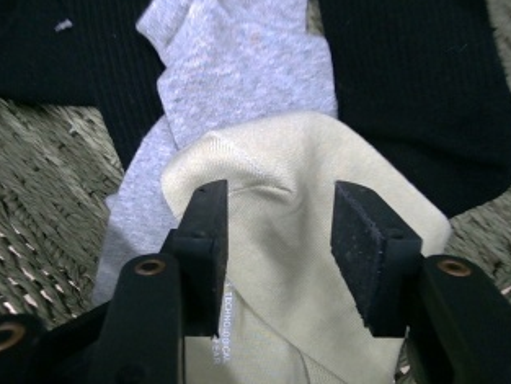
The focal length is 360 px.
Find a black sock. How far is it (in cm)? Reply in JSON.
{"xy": [425, 102], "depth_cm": 15.4}
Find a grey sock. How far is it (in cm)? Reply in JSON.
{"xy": [250, 72], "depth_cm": 14.5}
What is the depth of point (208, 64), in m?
0.140
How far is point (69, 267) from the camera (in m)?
0.170
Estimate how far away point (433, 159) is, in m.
0.157
